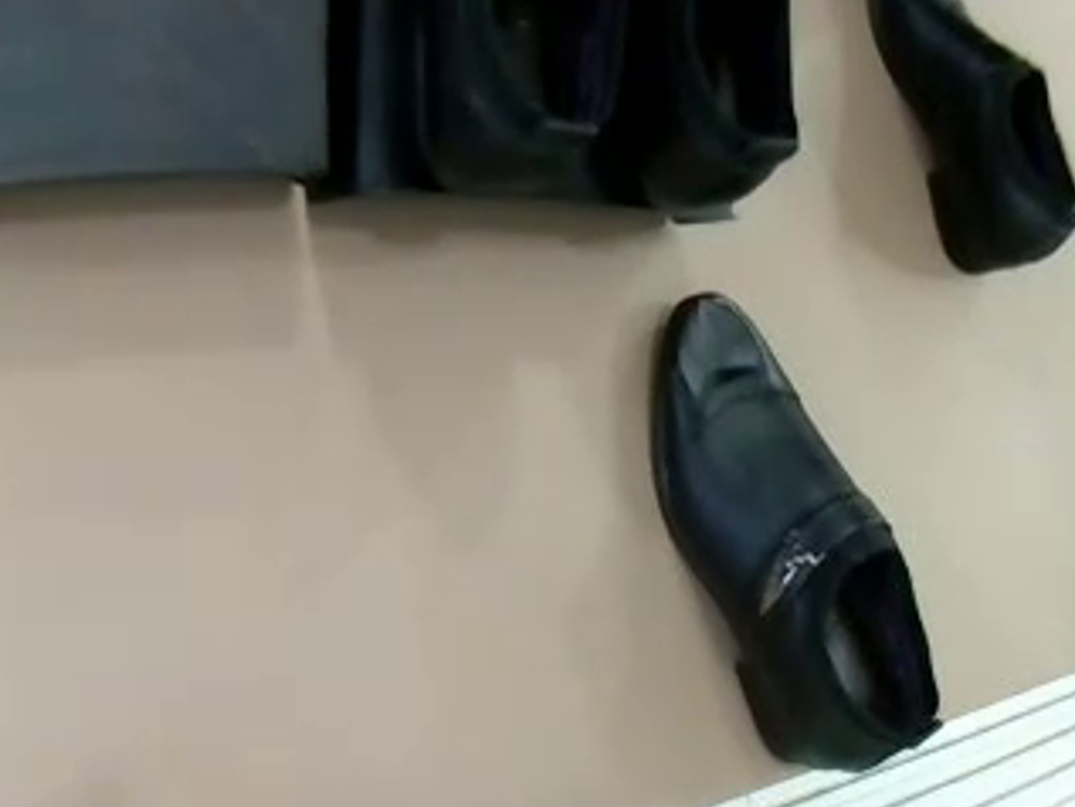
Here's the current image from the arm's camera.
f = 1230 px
The distance of the black loafer at <710, 83> from the shoe at <791, 550> is about 237 millimeters.
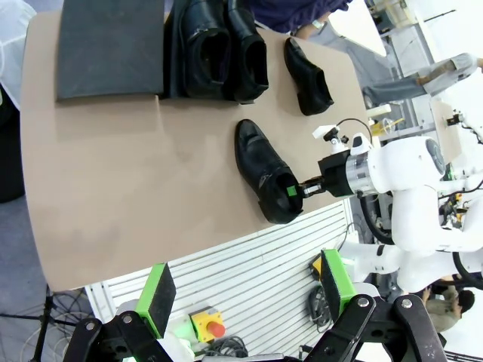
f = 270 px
The distance of the shoe at <272, 180> from the black stand at <49, 305> is about 993 millimeters.
